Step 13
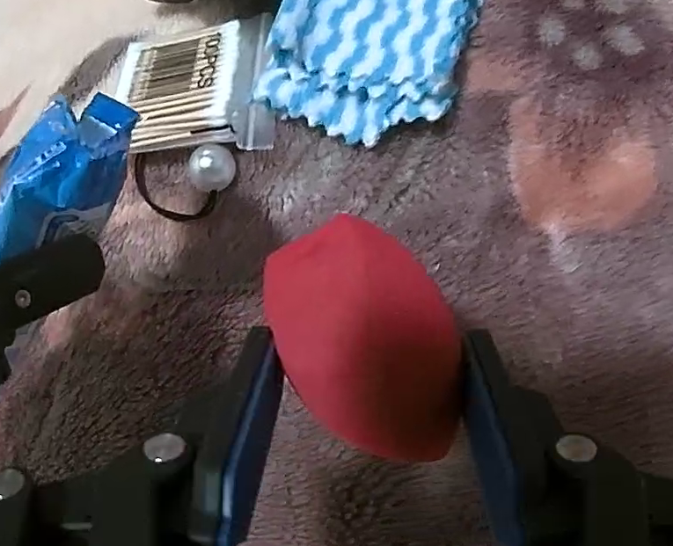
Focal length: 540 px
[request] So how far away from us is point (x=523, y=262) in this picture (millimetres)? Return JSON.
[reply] {"estimate_mm": 198}
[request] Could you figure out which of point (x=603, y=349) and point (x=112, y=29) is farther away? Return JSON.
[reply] {"estimate": "point (x=112, y=29)"}
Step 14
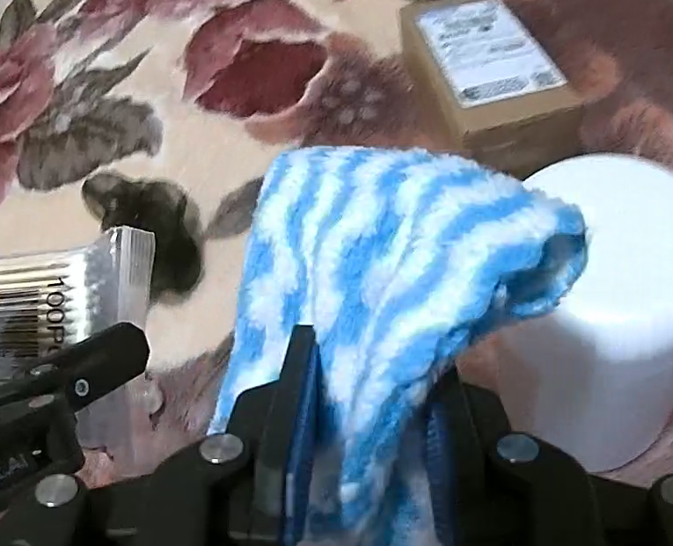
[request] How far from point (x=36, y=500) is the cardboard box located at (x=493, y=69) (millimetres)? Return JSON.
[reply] {"estimate_mm": 365}
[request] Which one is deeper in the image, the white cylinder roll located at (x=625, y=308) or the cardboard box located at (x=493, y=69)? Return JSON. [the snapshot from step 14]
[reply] {"estimate": "cardboard box"}
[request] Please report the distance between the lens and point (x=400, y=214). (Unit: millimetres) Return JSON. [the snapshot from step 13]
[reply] {"estimate_mm": 226}
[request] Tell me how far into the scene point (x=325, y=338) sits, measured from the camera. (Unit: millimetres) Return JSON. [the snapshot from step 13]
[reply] {"estimate_mm": 105}
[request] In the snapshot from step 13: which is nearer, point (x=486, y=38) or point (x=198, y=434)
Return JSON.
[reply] {"estimate": "point (x=198, y=434)"}
